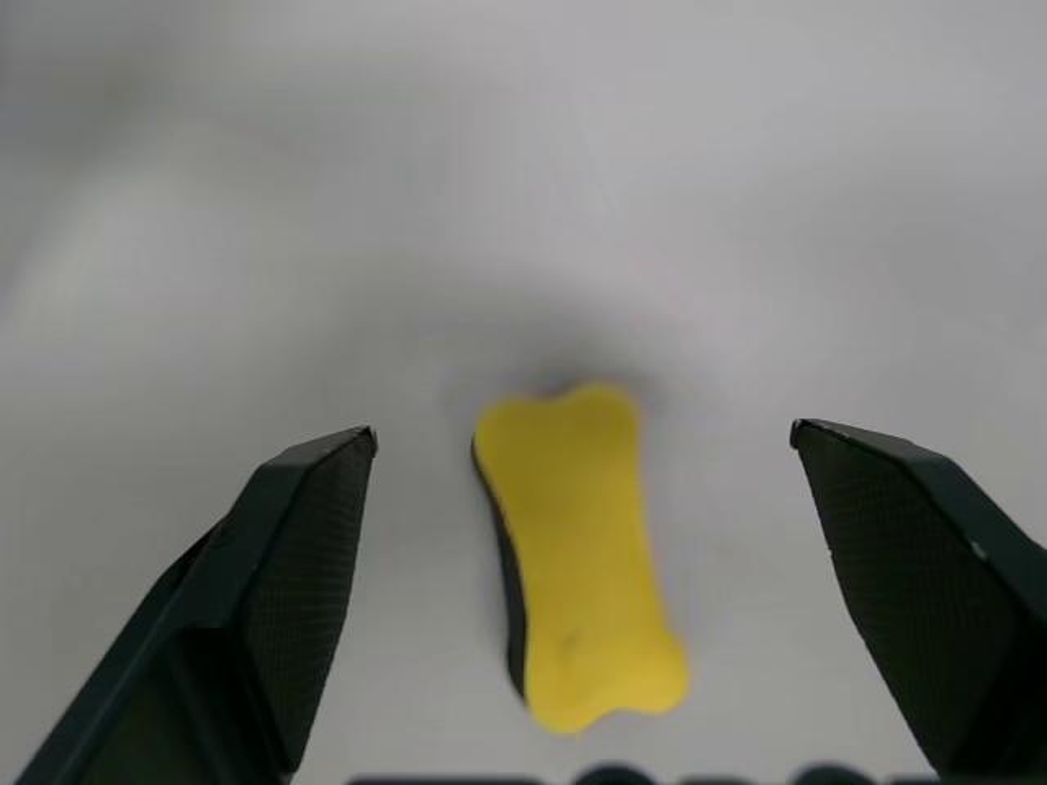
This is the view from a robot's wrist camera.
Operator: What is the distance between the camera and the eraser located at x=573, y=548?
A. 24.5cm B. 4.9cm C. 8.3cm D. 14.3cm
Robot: D
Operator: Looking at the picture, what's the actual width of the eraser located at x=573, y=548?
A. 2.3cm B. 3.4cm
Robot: B
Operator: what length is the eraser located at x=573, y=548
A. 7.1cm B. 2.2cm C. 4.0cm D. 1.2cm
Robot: A
